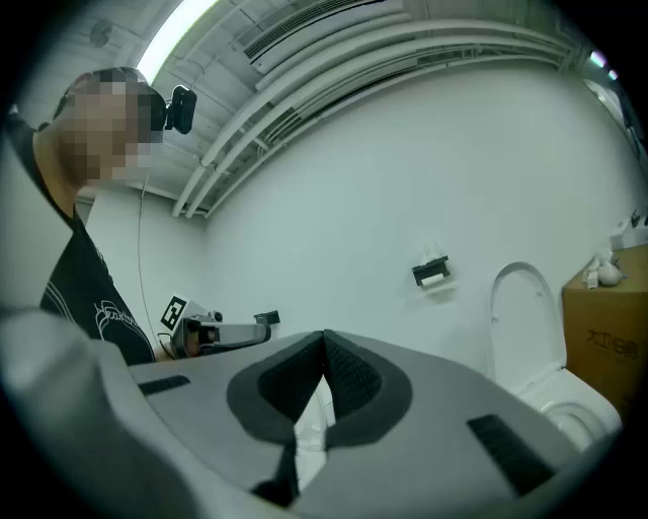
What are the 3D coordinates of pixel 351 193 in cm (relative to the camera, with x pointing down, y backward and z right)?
(-41.5, -94.4, 17.6)

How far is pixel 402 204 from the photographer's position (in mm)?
795

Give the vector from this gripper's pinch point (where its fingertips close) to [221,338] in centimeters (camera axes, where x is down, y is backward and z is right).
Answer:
(5.8, -6.5, -13.4)

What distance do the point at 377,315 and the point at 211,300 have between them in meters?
1.904

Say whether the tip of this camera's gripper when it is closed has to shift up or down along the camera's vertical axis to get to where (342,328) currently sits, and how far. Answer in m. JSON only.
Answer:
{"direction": "down", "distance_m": 0.380}

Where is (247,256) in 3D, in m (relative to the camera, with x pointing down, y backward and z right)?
(0.000, -1.346, -0.724)

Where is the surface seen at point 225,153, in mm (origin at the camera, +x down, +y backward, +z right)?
(-1120, -1299, -1078)

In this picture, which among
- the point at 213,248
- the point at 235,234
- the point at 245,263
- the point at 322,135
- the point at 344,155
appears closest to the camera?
the point at 344,155

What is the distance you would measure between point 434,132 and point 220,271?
2.347 metres

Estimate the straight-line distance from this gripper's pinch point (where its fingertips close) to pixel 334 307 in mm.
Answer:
846

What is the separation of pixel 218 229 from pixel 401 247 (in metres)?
2.019

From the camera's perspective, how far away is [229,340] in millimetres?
171

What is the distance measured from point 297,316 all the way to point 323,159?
3.927 ft

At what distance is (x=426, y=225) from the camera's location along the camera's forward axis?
0.726m

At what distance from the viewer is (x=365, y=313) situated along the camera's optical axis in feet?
2.698

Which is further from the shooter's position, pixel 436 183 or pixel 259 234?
pixel 259 234

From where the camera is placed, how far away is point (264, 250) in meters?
1.241

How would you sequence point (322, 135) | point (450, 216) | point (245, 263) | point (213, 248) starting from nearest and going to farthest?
point (450, 216)
point (322, 135)
point (245, 263)
point (213, 248)

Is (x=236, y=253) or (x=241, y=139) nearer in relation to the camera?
(x=241, y=139)

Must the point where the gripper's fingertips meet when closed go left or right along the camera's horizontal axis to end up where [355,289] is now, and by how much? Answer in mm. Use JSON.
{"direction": "right", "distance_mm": 187}

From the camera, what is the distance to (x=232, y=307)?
1.394m

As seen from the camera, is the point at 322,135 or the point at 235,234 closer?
the point at 322,135

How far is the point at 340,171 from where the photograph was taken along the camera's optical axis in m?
0.998

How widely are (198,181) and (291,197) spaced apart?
1.371 meters

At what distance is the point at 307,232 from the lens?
41.91 inches

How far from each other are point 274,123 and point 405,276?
1723 millimetres

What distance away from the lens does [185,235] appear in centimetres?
161.4
